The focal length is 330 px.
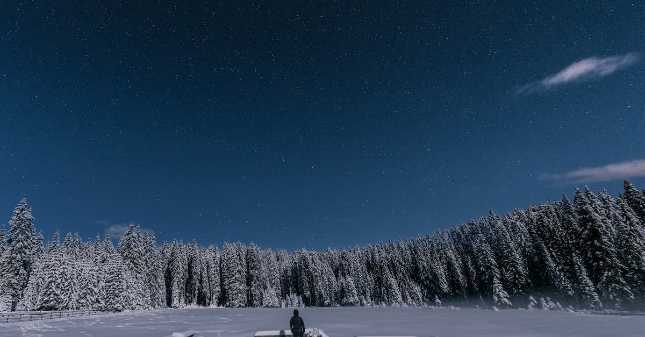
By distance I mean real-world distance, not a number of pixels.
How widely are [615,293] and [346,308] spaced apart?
49036 mm

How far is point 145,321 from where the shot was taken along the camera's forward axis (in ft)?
116

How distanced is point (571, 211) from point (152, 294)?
8249cm

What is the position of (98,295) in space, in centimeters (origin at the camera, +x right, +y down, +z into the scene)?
(-3449, 1950, 5031)

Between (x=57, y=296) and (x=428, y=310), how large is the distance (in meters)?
55.8

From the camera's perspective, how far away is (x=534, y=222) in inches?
2431

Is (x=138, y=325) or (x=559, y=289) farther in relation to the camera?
(x=559, y=289)

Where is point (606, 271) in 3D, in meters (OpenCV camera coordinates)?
(33.62, 12.17, 38.81)

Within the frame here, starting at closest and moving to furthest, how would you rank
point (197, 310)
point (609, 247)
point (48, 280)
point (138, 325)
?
point (138, 325), point (609, 247), point (48, 280), point (197, 310)

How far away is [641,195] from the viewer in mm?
53938

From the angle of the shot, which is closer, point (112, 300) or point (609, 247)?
point (609, 247)

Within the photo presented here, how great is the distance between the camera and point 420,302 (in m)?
76.3

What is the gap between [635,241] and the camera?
39.8m

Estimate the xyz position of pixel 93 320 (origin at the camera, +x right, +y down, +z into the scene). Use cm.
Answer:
(-2637, 1748, 3775)

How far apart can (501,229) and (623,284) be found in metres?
21.5

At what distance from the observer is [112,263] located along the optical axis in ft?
176

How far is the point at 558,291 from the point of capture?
50.8 m

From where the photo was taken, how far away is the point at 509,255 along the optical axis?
179 ft

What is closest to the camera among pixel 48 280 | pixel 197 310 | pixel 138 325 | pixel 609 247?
pixel 138 325

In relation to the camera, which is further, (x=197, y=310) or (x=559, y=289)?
(x=197, y=310)

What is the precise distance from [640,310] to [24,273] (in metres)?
79.2

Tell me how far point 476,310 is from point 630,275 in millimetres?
18846

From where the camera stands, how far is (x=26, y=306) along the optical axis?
45906 mm
